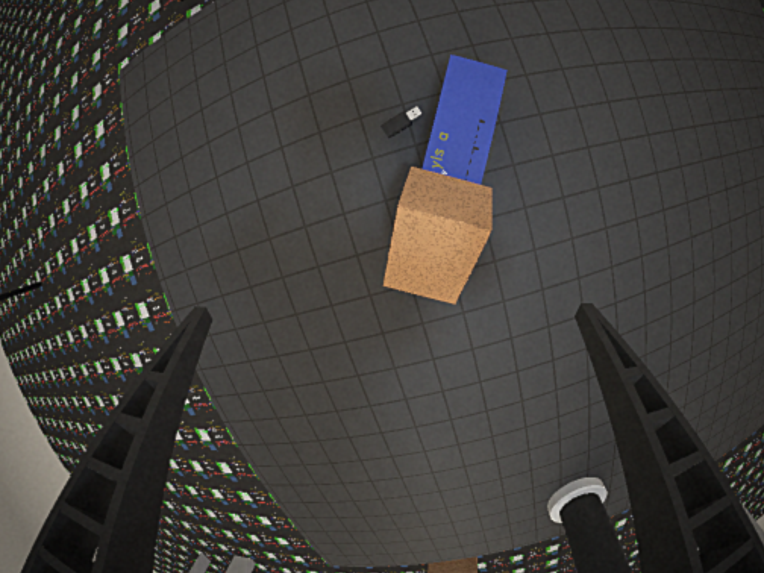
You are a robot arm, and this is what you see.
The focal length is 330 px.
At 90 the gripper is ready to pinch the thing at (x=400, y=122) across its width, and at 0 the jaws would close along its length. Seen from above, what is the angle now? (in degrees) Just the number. 32
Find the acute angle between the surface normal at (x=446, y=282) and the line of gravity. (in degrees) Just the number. 38
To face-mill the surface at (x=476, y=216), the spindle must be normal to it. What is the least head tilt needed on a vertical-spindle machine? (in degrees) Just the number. 52
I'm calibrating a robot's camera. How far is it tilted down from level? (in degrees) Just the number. 73
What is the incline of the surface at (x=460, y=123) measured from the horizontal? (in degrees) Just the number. 0
